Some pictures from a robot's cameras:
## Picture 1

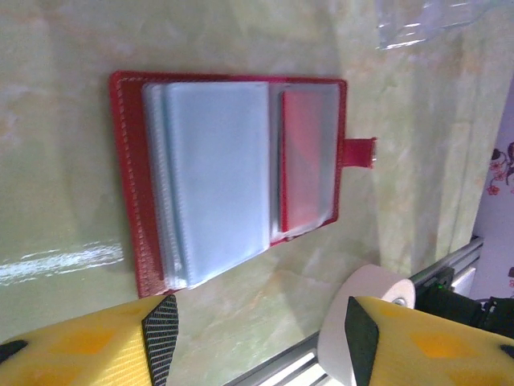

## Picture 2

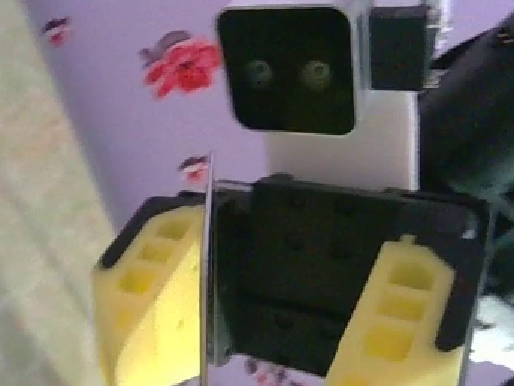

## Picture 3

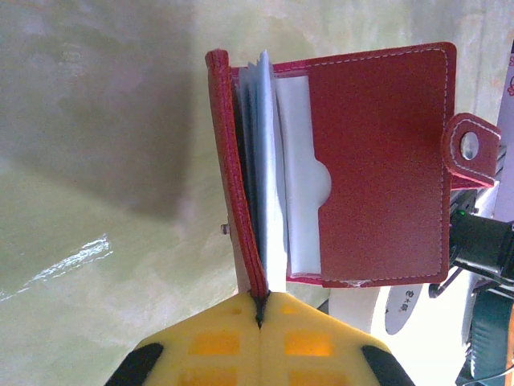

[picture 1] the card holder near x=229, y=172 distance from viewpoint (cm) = 15.6
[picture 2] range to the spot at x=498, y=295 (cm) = 27.6
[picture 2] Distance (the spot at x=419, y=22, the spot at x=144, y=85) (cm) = 67.2
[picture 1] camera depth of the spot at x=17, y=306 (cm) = 11.8
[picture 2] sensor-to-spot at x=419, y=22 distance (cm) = 16.1
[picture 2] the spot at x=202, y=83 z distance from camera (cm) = 78.5
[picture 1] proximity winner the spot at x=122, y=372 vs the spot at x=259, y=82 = spot at x=122, y=372
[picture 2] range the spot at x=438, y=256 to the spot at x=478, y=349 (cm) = 16.0
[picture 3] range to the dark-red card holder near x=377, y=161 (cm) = 13.2
